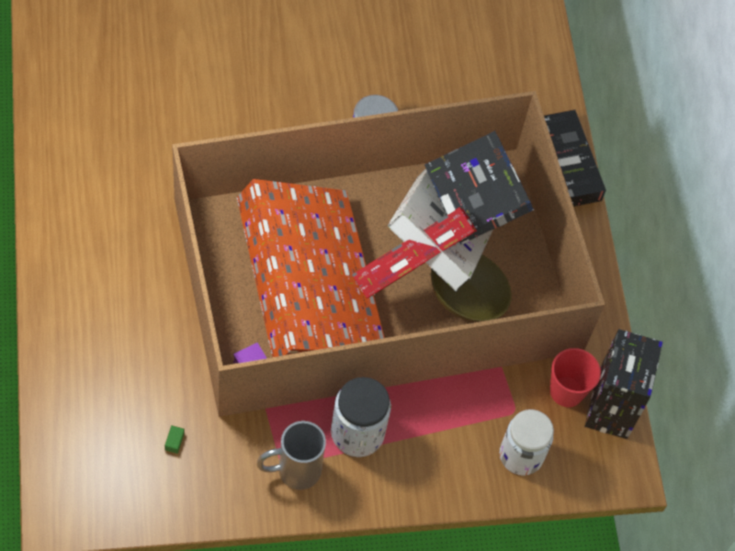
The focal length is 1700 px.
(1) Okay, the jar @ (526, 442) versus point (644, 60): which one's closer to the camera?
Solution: jar @ (526, 442)
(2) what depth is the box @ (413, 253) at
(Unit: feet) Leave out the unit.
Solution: 8.6
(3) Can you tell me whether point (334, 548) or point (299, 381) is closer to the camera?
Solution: point (299, 381)
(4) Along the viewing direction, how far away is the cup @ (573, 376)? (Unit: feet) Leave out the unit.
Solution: 9.0
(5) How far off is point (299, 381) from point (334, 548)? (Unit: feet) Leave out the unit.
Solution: 3.2
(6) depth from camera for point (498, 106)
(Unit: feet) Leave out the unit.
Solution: 9.2
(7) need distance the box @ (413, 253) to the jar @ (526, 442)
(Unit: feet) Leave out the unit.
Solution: 1.1
